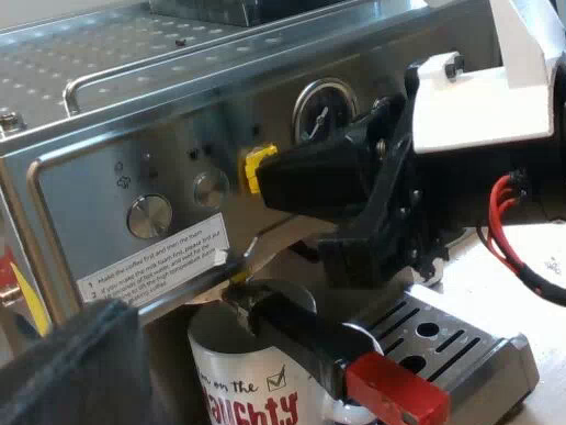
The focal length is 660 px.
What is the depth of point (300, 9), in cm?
38.2
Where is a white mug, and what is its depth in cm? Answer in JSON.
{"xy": [261, 395], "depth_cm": 40.6}
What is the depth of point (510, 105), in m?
0.27
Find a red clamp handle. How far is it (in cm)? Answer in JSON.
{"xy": [406, 401], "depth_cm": 28.1}
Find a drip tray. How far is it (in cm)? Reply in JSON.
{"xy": [486, 370], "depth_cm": 49.5}
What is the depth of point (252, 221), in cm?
32.4
